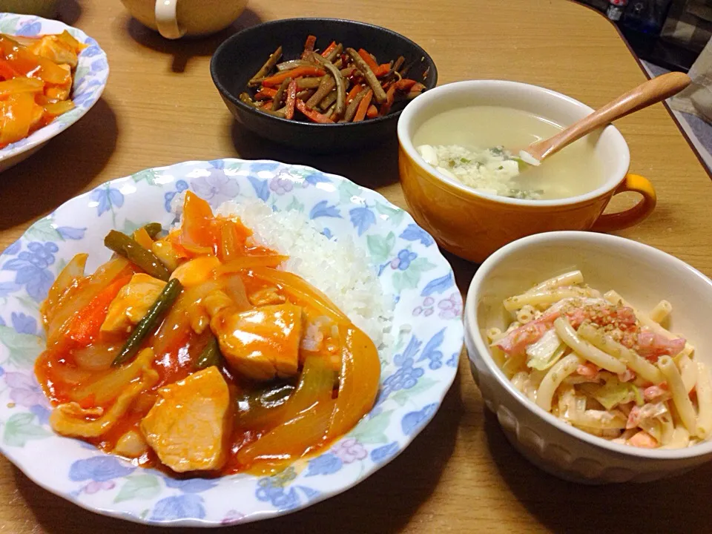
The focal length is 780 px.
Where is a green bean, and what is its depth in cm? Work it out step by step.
Pixel: (149, 321)
Edges: (116, 365), (179, 282)
Apparent span = sqrt((179 - 116)^2 + (365 - 282)^2) = 104 px
True span: about 4.7 cm
Distance = focal length * true span / apparent span = 780 * 4.7 / 104 = 35.2 cm
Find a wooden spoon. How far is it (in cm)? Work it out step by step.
Pixel: (608, 115)
Edges: (521, 158), (687, 75)
Apparent span = sqrt((687 - 521)^2 + (158 - 75)^2) = 186 px
True span: about 10.1 cm
Distance = focal length * true span / apparent span = 780 * 10.1 / 186 = 42.4 cm
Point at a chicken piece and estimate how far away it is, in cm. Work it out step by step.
Pixel: (190, 423)
Edges: (174, 470), (209, 367)
Apparent span = sqrt((209 - 174)^2 + (470 - 367)^2) = 109 px
True span: about 4.5 cm
Distance = focal length * true span / apparent span = 780 * 4.5 / 109 = 32.2 cm
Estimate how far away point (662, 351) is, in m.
0.33
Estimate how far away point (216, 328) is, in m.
0.35
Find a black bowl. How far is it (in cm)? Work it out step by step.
Pixel: (292, 43)
Edges: (212, 76), (437, 81)
Apparent span = sqrt((437 - 212)^2 + (81 - 76)^2) = 225 px
True span: about 15.2 cm
Distance = focal length * true span / apparent span = 780 * 15.2 / 225 = 52.7 cm
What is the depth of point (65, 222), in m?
0.39
